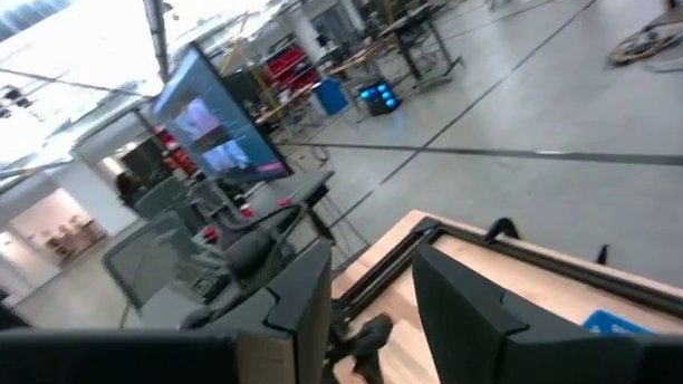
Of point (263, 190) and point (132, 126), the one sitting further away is point (132, 126).
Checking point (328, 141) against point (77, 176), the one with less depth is point (77, 176).
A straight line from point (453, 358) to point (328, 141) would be 5.84 metres long.
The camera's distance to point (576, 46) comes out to 3.74 metres.
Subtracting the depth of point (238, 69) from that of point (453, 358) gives -5.24 metres.
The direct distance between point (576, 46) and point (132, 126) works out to 5.39 metres.
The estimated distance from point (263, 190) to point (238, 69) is 4.29 metres.
